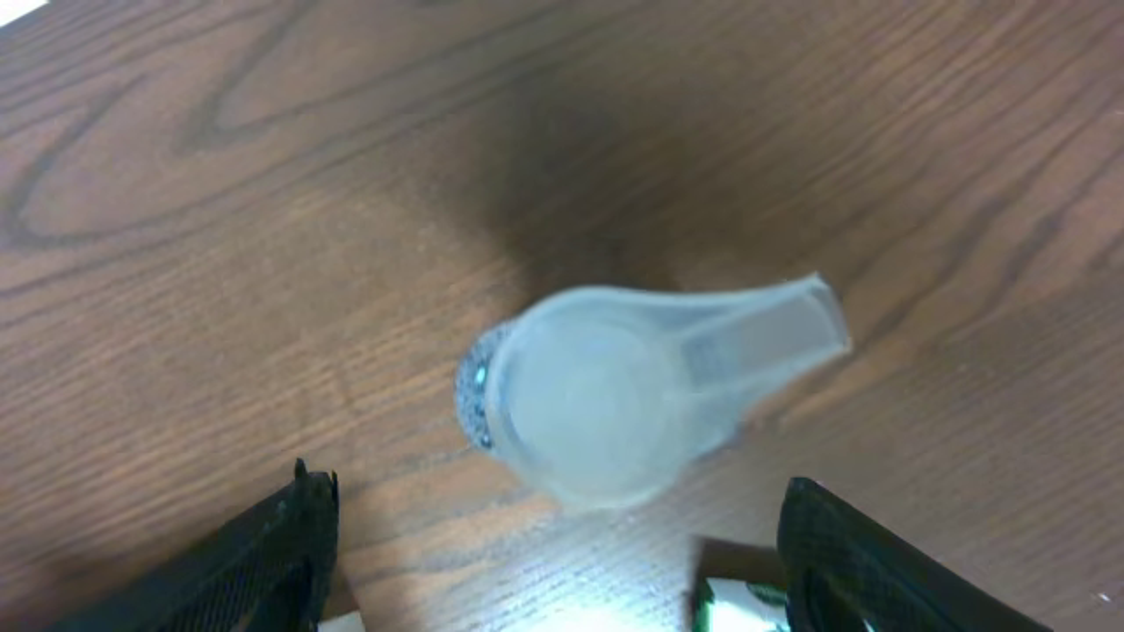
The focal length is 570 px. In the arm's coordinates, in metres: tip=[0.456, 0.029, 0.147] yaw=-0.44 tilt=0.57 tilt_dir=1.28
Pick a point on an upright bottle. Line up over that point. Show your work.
Upright bottle: at (615, 395)
Where the gripper would land: (592, 442)
Error right in the image ~ 0.010 m
Error up in the image ~ 0.021 m
Image right, in the arm's axes = (cos(yaw), sin(yaw)) = (cos(-0.44), sin(-0.44)) = (0.905, -0.426)
Image up, in the arm's axes = (-sin(yaw), cos(yaw)) = (0.426, 0.905)
Move = error right * image right + error up * image up = 0.010 * (0.905, -0.426) + 0.021 * (0.426, 0.905) = (0.018, 0.015) m
Goal = tip + move = (0.456, 0.029) + (0.018, 0.015) = (0.474, 0.044) m
Distance to move = sqrt(0.018**2 + 0.015**2) = 0.023 m
Lined up before moving (within 0.02 m)? 0.023 >= 0.02, so no
